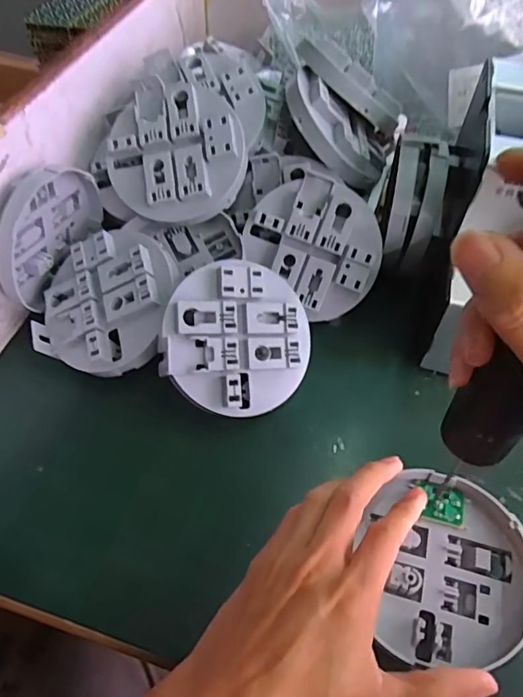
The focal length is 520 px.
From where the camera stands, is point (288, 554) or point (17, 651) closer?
point (288, 554)

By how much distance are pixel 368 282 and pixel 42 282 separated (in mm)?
242

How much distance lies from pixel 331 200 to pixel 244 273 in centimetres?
9.1

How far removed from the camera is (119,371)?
1.182 feet

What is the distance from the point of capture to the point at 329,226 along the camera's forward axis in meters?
0.383

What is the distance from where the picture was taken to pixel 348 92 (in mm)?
400

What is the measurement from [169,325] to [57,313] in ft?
0.315

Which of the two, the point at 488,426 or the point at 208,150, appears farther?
the point at 208,150

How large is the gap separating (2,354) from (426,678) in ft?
1.109

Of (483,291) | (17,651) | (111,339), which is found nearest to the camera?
(483,291)

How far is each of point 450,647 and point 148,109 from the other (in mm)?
399

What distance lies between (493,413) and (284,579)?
130 millimetres

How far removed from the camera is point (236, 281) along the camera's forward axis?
34.6 centimetres

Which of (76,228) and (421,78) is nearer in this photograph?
(76,228)

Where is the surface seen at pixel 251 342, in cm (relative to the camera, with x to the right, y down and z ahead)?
(-0.7, -0.4, 34.8)

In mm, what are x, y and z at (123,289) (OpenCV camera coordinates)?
(-94, -40, 357)

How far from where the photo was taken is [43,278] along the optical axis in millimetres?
390

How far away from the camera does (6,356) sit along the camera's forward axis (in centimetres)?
38.4

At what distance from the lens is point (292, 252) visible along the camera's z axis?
0.391 m

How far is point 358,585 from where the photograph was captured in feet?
0.823

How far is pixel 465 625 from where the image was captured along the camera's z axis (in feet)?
0.906

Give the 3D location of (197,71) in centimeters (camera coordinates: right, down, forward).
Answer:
(-5.1, -22.0, 41.6)

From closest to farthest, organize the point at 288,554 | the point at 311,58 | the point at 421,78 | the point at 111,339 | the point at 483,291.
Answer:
the point at 483,291 < the point at 288,554 < the point at 111,339 < the point at 311,58 < the point at 421,78
